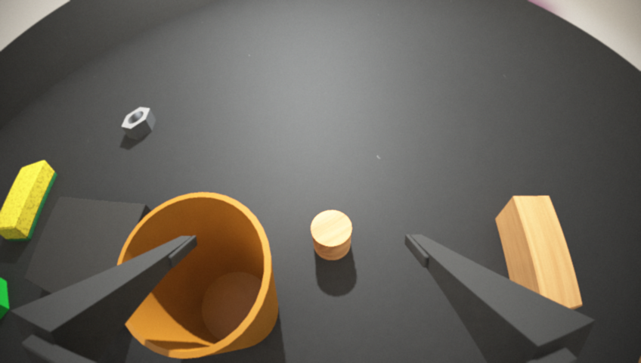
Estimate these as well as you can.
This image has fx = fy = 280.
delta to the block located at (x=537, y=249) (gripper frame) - Right by 6.4 inches, down by 0.9 inches and forward by 0.6 inches
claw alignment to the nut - Left by 8.2 inches and up by 2.8 inches
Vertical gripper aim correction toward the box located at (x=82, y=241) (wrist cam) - Down
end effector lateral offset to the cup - Left by 2.8 inches
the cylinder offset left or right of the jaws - Right by 0.7 inches
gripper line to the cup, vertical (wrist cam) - Down by 1.9 inches
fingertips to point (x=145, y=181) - Left by 6.8 inches, up by 0.3 inches and forward by 5.2 inches
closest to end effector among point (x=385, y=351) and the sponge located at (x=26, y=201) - Point (x=385, y=351)
